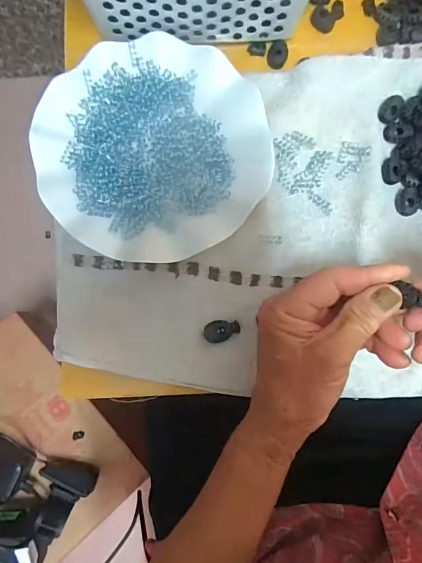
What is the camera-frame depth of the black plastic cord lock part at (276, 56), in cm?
35.4
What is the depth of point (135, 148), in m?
0.317
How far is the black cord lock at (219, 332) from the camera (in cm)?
31.7
